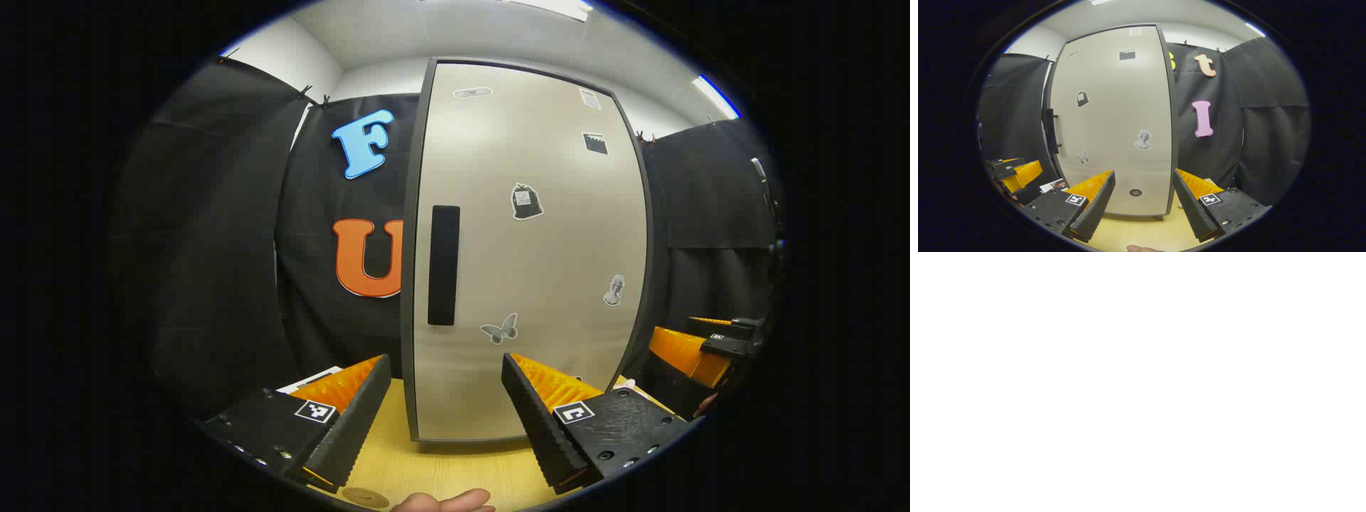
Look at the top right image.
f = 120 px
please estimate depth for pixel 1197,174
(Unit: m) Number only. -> 0.842
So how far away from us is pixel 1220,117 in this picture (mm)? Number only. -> 773
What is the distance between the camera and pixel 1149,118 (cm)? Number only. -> 27.6
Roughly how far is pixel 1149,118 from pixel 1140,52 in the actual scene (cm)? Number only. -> 22.2
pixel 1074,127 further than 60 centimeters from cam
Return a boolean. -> False
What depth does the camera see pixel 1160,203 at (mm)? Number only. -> 322
